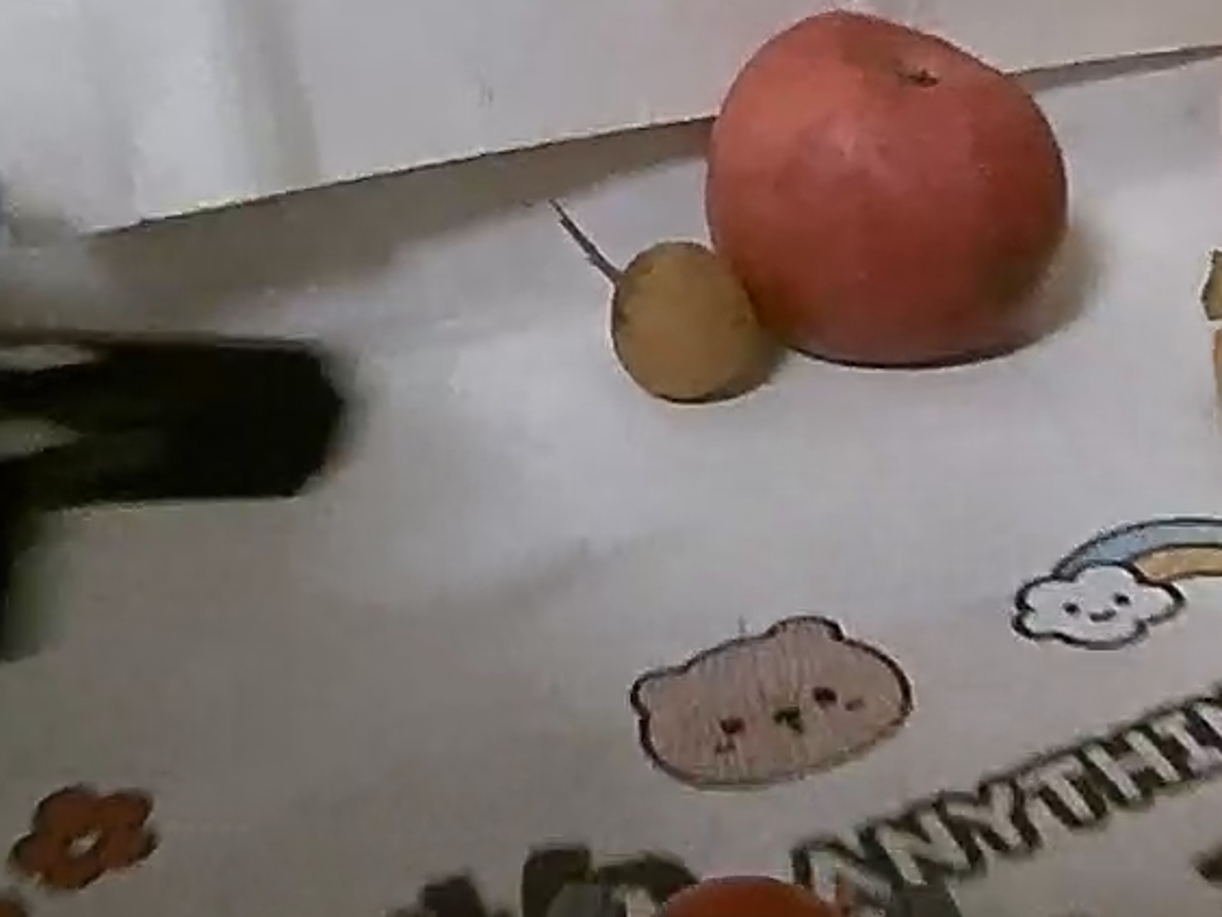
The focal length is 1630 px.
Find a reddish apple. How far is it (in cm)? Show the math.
Position in the image: (887, 185)
Opposite edges: (712, 142), (1055, 256)
Size in the image = sqrt((1055 - 712)**2 + (256 - 142)**2) = 361 px
Physical size ~ 7.1 cm
Distance from the camera = focal length * physical size / size in the image = 1630 * 7.1 / 361 = 32.1 cm
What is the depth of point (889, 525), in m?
0.29
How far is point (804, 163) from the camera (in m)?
0.30
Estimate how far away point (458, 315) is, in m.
0.33
